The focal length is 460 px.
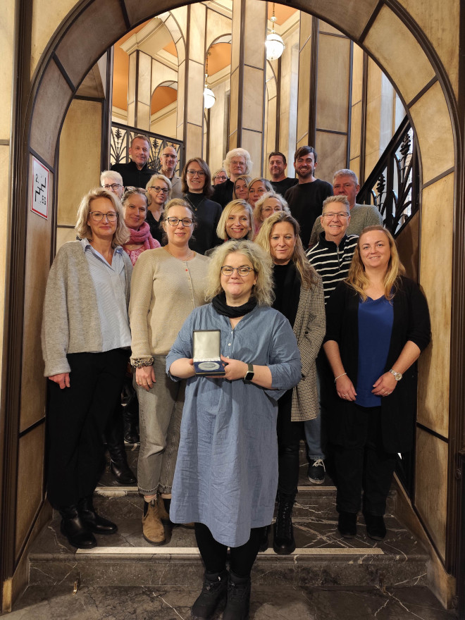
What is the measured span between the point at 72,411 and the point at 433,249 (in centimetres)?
200

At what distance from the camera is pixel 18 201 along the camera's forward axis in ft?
6.73

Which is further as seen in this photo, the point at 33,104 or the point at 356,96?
the point at 356,96

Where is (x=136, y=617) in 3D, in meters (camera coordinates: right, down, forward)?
(-0.41, 1.32, 1.97)

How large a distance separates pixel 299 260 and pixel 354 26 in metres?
1.52

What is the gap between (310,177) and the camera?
3.94 m

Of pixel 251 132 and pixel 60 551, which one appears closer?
pixel 60 551

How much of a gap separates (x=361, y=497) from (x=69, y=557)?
4.96 feet

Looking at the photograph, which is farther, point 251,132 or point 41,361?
point 251,132

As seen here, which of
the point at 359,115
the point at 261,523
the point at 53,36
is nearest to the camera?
the point at 261,523

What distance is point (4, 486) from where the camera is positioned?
2.02 meters

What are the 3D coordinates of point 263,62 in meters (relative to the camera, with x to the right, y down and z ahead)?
(0.51, -4.11, 7.63)

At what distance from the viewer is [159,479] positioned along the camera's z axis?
2332mm

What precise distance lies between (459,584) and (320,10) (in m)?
3.07

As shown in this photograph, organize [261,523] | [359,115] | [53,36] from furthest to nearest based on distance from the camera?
[359,115] → [53,36] → [261,523]

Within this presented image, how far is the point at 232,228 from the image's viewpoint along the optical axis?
255 centimetres

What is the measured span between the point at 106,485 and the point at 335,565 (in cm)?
132

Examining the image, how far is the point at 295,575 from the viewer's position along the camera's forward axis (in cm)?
225

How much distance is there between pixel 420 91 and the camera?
2.47 m

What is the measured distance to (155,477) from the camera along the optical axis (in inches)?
88.4

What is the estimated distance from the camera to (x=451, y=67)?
2268 mm

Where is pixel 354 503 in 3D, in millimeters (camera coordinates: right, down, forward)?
(639, 1017, 2416)

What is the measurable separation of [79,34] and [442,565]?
3.17 metres
